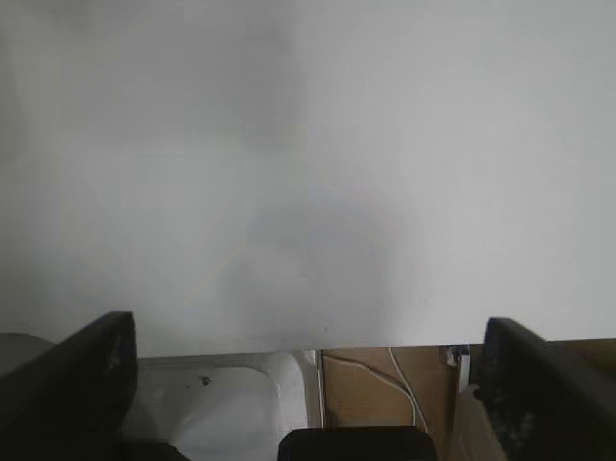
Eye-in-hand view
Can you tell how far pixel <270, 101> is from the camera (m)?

Estimated at 0.27 m.

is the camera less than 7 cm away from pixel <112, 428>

no

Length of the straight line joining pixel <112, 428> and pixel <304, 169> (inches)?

It comes to 7 in.

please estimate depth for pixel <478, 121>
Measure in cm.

The depth is 27 cm.

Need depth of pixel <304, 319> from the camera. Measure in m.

About 0.31 m.

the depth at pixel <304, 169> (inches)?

11 in or so.

